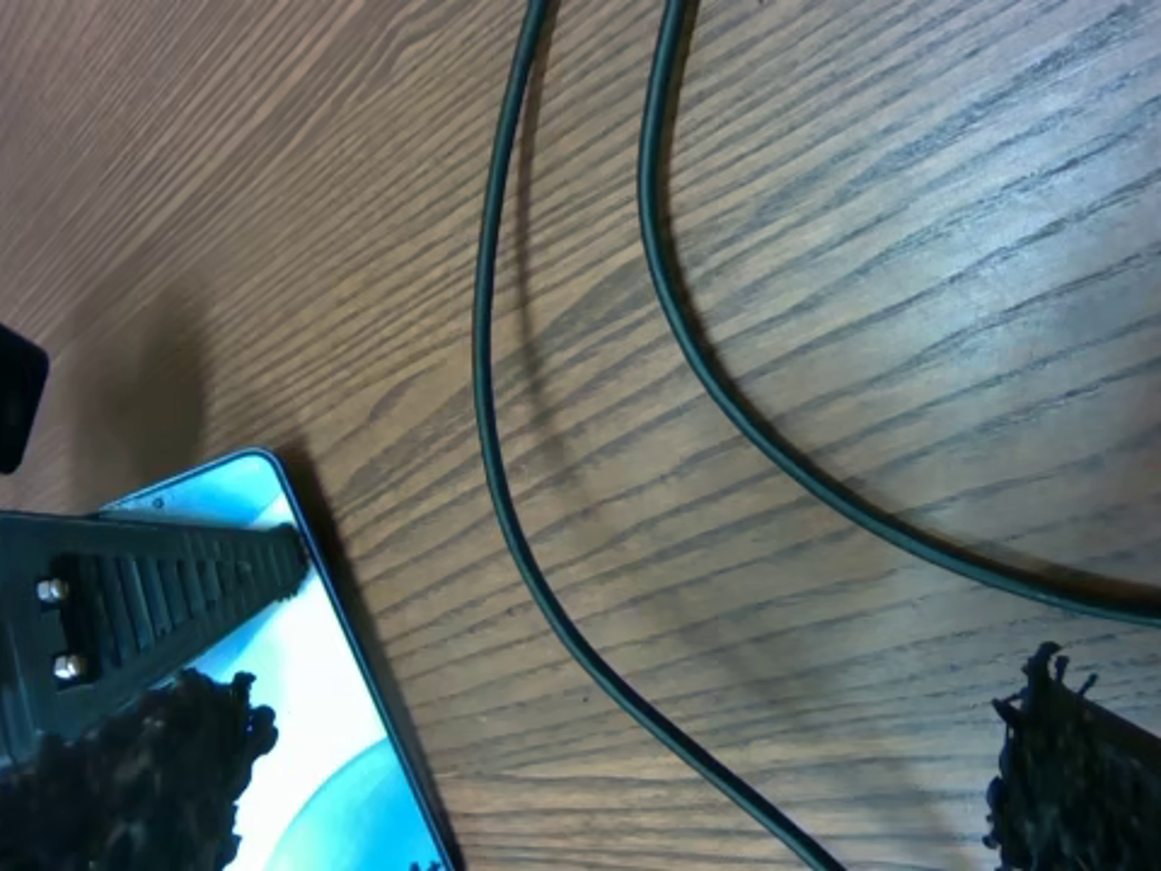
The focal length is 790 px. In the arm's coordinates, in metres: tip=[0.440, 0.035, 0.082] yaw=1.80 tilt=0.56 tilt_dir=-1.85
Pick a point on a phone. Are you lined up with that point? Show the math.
Phone: at (337, 811)
Spot straight below the gripper: (835, 531)
Error right in the image ≈ -0.159 m
Error up in the image ≈ -0.118 m
Image right, in the arm's axes = (cos(yaw), sin(yaw)) = (cos(1.80), sin(1.80)) = (-0.227, 0.974)
Image up, in the arm's axes = (-sin(yaw), cos(yaw)) = (-0.974, -0.227)
Move = error right · image right + error up · image up = -0.159 · (-0.227, 0.974) + (-0.118) · (-0.974, -0.227) = (0.151, -0.128) m
Target = tip + move = (0.440, 0.035) + (0.151, -0.128) = (0.591, -0.093) m
Distance to move = √(0.151² + (-0.128)²) = 0.198 m
Lined up (within 0.02 m)? 0.198 ≥ 0.02, so no
